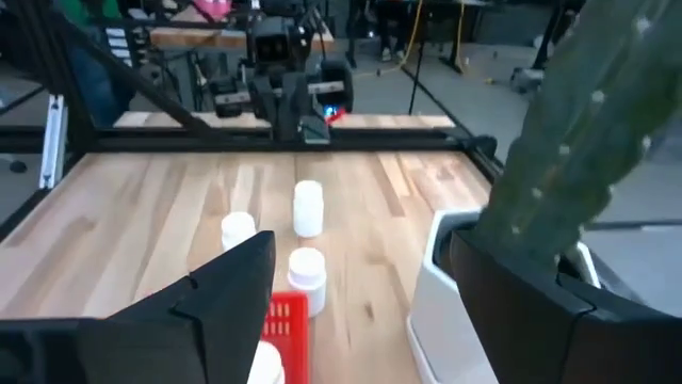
### Where in the image do you see the cactus, and how far from the camera (in mm)? If something is missing from the image, reply n/a.
582,117, 186 mm

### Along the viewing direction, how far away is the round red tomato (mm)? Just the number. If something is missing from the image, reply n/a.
n/a

### What depth does the camera see point 478,287 at (mm)? Just the number.
91

